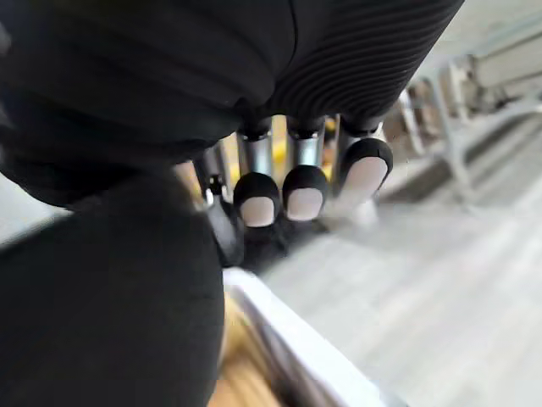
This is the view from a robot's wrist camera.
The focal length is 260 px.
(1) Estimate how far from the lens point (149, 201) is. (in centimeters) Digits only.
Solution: 7
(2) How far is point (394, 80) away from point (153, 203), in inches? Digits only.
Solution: 3
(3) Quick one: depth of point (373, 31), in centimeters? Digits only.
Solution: 5
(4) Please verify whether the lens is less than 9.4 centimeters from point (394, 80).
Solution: yep
